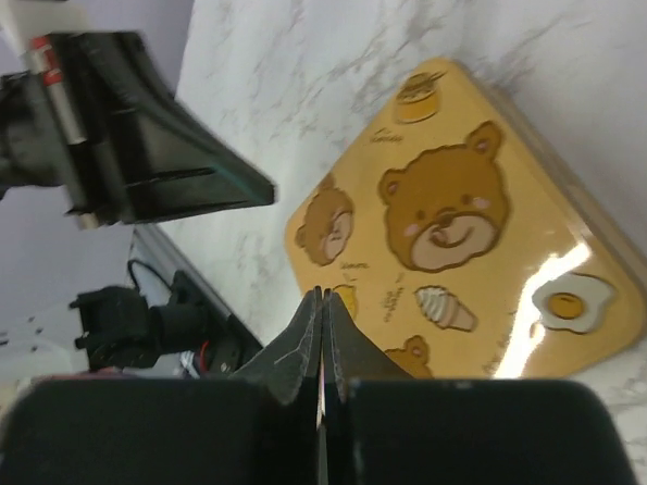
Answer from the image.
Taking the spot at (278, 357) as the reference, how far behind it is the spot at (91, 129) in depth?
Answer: 124 millimetres
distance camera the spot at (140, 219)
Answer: 240 millimetres
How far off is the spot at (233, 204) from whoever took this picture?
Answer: 246 millimetres
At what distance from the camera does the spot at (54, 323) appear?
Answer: 432 millimetres
